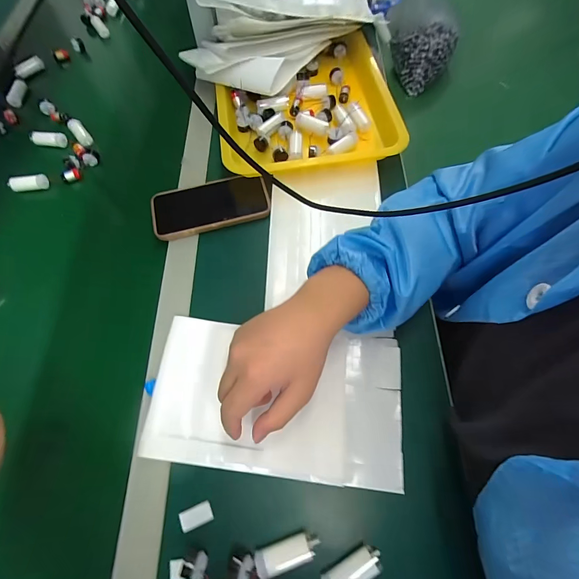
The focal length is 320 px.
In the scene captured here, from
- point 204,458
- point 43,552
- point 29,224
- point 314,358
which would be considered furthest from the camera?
point 29,224

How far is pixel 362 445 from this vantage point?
34.0cm

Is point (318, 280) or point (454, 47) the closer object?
point (318, 280)

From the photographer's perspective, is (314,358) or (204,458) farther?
(204,458)

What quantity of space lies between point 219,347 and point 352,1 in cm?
63.5

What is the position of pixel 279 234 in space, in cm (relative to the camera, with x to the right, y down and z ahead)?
(-1.4, -7.4, 43.5)

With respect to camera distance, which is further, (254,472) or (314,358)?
(254,472)

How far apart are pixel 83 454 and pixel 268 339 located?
0.408 meters

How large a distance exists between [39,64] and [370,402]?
2.802 feet

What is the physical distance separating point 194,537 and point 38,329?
389 millimetres

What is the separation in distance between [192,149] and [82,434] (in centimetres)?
47.1

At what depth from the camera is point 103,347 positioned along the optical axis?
55.0cm

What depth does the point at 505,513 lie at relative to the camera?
0.225m

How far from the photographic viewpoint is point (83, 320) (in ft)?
1.755

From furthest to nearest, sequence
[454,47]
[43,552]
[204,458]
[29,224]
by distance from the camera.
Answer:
1. [454,47]
2. [29,224]
3. [43,552]
4. [204,458]

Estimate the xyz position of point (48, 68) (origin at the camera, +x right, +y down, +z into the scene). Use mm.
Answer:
(-494, -452, 636)

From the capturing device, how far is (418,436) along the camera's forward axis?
1.114 feet

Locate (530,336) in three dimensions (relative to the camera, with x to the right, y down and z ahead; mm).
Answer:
(174, 34, 244)

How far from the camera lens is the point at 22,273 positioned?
1.569ft

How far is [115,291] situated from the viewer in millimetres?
577

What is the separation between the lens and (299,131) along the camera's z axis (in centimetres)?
49.3

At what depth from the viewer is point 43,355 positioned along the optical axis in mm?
482

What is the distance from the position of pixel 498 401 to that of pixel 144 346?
21.70 inches
